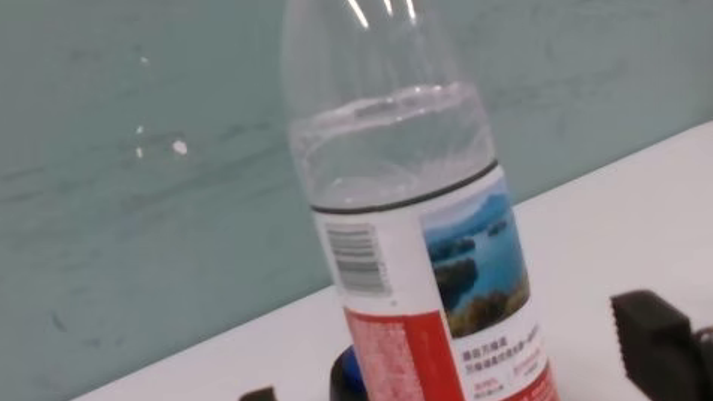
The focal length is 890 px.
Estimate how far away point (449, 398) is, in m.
0.289
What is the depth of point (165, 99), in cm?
55.8
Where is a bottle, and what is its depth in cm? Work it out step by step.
Position in the image: (389, 129)
Edge pixels: (307, 193), (490, 137)
Apparent size = sqrt((490 - 307)**2 + (193 - 137)**2) = 191 px
True size ~ 6.1 cm
Distance from the camera = focal length * true size / apparent size = 890 * 6.1 / 191 = 28.4 cm
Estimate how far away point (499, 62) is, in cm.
65.3
